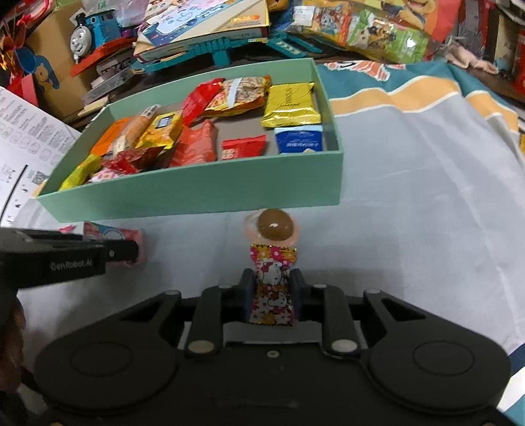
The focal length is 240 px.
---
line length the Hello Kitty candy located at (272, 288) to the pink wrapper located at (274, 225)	6.5 centimeters
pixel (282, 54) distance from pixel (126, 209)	47.1 centimeters
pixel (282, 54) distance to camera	46.9 centimeters
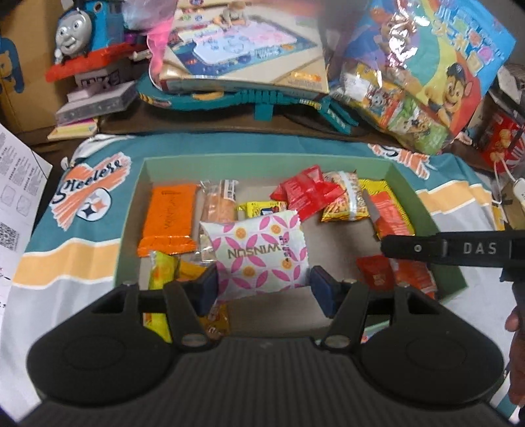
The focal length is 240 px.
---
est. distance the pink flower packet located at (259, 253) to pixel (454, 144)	84.2 centimeters
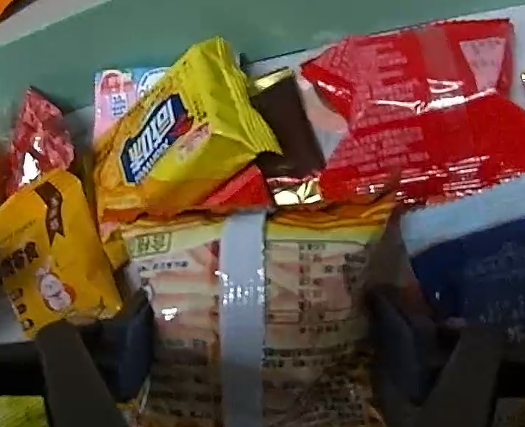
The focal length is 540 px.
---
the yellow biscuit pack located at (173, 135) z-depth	19.8 centimeters
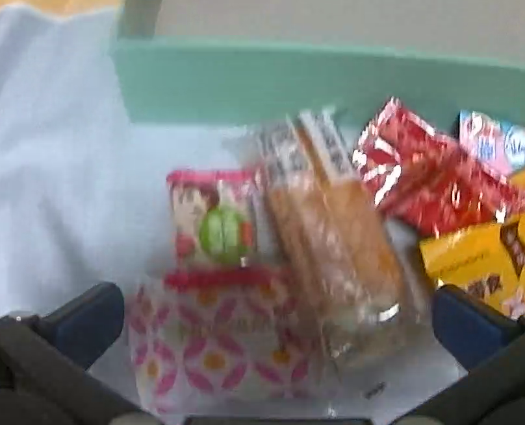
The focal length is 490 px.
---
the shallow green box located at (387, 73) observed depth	21.2 centimeters
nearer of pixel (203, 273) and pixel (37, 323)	pixel (37, 323)
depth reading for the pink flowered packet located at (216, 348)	18.7 centimeters
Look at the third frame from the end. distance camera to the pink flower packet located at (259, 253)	16.0 centimeters
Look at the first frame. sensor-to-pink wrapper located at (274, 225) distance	19.5 centimeters
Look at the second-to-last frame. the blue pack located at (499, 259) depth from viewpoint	13.8 centimeters
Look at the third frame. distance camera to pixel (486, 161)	15.1 centimeters
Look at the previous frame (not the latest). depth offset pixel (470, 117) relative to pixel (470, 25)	-2.5 centimeters
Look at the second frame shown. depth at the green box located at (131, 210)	23.9 centimeters
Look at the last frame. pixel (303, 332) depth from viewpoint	19.3 centimeters
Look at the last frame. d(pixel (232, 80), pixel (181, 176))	5.2 centimeters
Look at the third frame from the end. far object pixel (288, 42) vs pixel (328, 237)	pixel (288, 42)
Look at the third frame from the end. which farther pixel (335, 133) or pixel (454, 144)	pixel (454, 144)
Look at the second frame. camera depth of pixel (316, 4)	41.4 centimeters
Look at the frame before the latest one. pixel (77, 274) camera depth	20.5 centimeters
